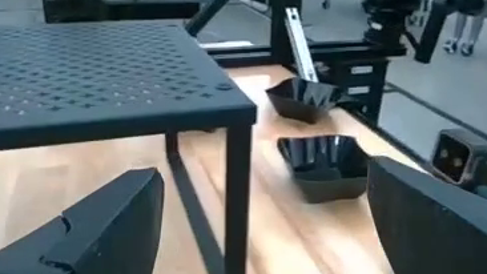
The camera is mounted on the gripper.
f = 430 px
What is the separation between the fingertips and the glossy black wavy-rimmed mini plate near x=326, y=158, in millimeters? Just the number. 368
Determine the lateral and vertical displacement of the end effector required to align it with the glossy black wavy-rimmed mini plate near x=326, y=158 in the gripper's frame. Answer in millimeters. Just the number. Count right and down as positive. (100, 163)
